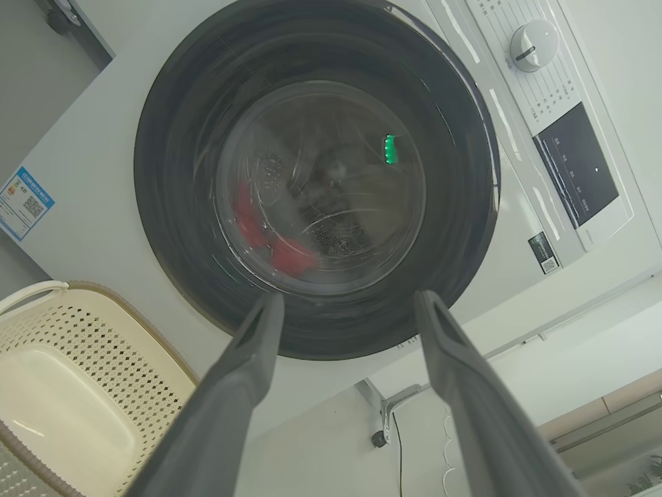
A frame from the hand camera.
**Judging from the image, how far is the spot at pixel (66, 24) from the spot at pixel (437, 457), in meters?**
around 2.093 meters

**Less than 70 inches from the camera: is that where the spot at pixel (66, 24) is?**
yep

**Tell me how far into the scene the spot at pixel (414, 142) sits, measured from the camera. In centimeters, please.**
around 41.1 centimeters

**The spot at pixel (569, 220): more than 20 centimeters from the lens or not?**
yep

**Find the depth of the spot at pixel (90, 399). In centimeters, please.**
around 48.0 centimeters

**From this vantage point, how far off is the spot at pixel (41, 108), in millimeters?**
around 691 millimeters

